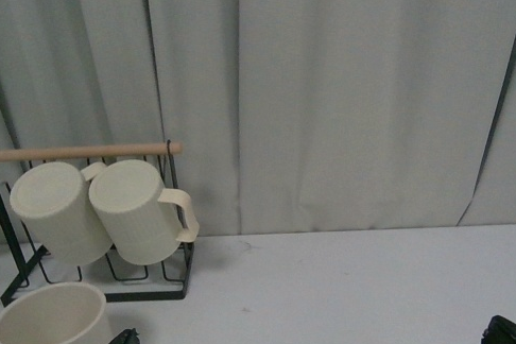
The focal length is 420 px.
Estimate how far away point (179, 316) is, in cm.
49.2
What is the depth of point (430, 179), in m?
0.595
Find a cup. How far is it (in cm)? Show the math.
Location: (130, 199)
Edge pixels: (119, 161), (170, 254)
Size in pixels = √((170 − 119)² + (254 − 161)²) = 106 px
Real size ≈ 11.7 cm
Depth = focal length × real size ÷ size in pixels = 420 × 11.7 ÷ 106 = 46.4 cm
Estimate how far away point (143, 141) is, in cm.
53.3
